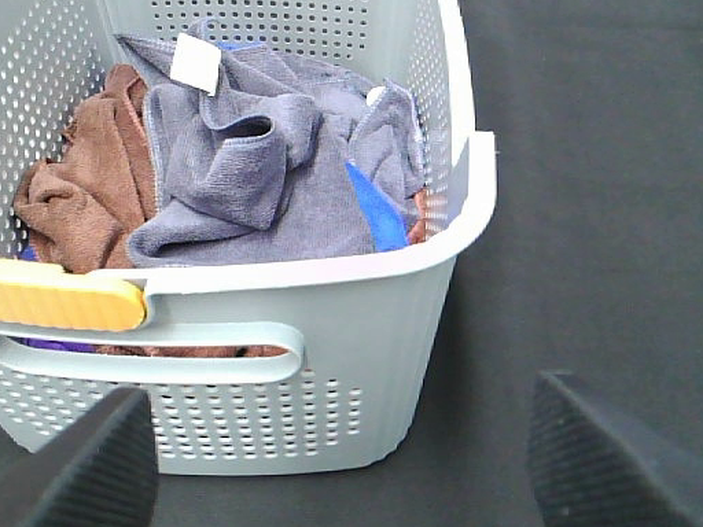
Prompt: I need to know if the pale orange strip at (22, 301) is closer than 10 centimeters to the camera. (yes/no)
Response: No

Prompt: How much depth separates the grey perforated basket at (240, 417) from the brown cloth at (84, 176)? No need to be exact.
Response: Roughly 12 centimeters

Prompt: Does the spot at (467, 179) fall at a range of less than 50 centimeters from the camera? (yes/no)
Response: Yes

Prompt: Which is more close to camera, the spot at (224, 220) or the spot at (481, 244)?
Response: The spot at (224, 220)

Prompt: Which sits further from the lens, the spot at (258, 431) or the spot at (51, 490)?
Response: The spot at (258, 431)

